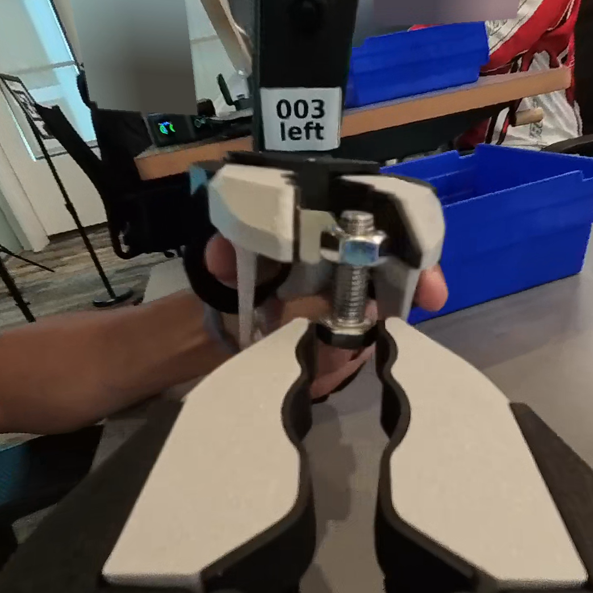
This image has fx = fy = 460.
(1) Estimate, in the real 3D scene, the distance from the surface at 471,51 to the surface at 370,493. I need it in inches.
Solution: 36.5 in.
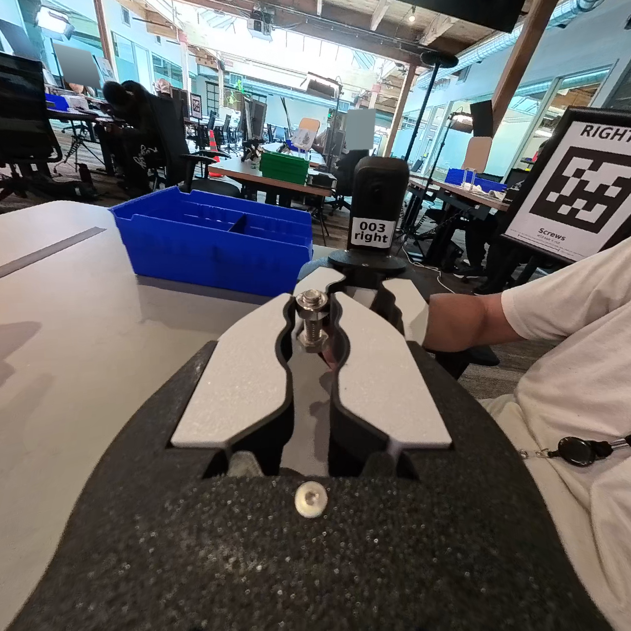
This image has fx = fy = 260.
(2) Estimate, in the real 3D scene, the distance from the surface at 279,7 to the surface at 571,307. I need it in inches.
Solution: 279.1 in.
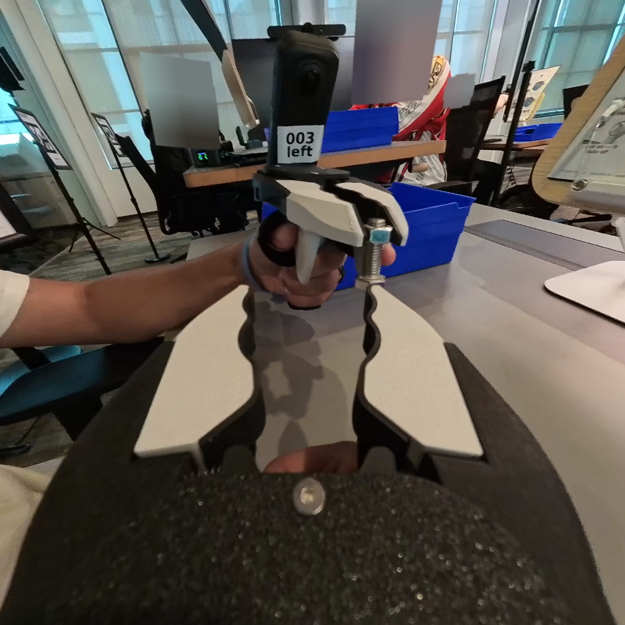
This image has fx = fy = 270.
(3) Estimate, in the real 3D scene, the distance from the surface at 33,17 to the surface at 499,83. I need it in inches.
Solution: 201.8 in.
